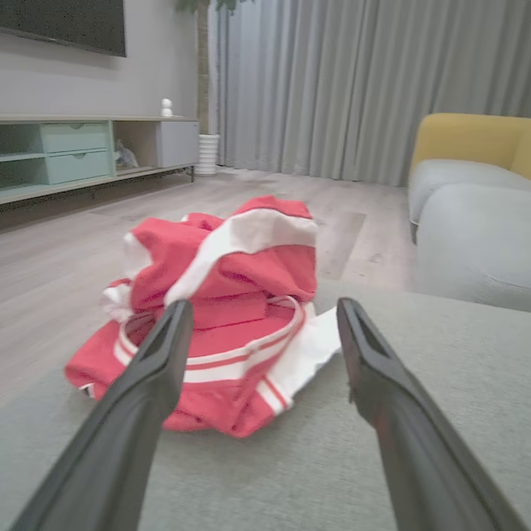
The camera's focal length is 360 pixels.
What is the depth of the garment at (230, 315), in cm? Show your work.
Real size ≈ 16.8 cm
Edges: (125, 267), (327, 359)
Apparent size = √((327 − 125)² + (359 − 267)²) = 222 px
Distance = focal length × real size / apparent size = 360 × 16.8 / 222 = 27.2 cm
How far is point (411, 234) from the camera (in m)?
1.965
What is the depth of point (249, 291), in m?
0.263
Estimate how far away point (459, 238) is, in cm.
82.4
